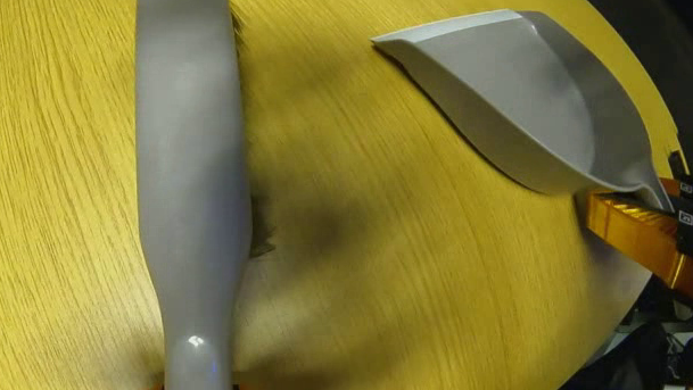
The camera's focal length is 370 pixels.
From where the picture was taken, pixel (55, 259) is about 0.106 m away.
Relative to the camera, pixel (337, 149) sits at a depth of 0.158 m.
A straight line from pixel (337, 149) to pixel (3, 331) would be 0.173 m long.
